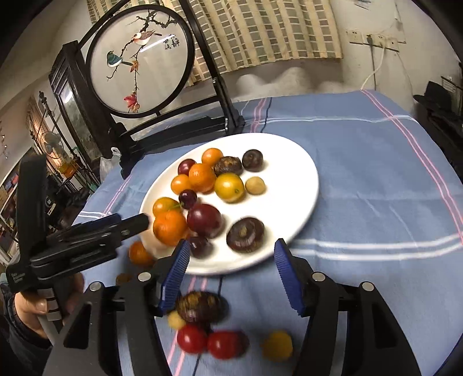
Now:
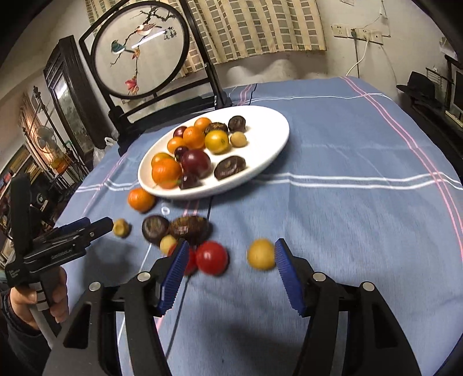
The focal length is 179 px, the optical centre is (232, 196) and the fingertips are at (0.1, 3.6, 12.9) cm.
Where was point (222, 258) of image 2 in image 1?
[235, 349]
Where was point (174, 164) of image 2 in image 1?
[178, 218]
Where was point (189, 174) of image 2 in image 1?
[198, 236]
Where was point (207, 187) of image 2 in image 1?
[218, 261]
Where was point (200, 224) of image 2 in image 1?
[211, 310]
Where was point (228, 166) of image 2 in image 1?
[244, 234]
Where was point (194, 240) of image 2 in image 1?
[204, 325]
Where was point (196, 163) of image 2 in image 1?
[205, 223]
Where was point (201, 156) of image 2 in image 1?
[210, 214]
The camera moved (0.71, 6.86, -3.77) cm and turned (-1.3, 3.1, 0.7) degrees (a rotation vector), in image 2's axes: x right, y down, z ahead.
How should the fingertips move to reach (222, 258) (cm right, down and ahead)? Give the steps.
Same point in image 1: (235, 349)
Lens distortion: too large to triangulate
Estimated depth ≈ 14.6 cm
Right of the camera ≈ -0.9 cm
Down from the camera ≈ 5.3 cm
Offset = (right, down, depth) - fingertips = (-0.9, 5.3, 14.6) - (0.1, 3.6, 12.9) = (-1.0, 1.7, 1.7) cm
Between the fingers? no
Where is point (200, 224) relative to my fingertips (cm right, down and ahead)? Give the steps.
Same point in image 1: (211, 310)
Lens distortion: too large to triangulate
Estimated depth ≈ 17.1 cm
Right of the camera = (x - centre x) · depth / focal length = (200 - 232) · 17.1 / 179 = -3.1 cm
Down from the camera = (y - centre y) · depth / focal length = (224 - 196) · 17.1 / 179 = 2.7 cm
Offset = (right, down, depth) - fingertips = (-3.1, 2.7, 17.1) - (0.1, 3.6, 12.9) = (-3.2, -0.9, 4.2) cm
Between the fingers? no
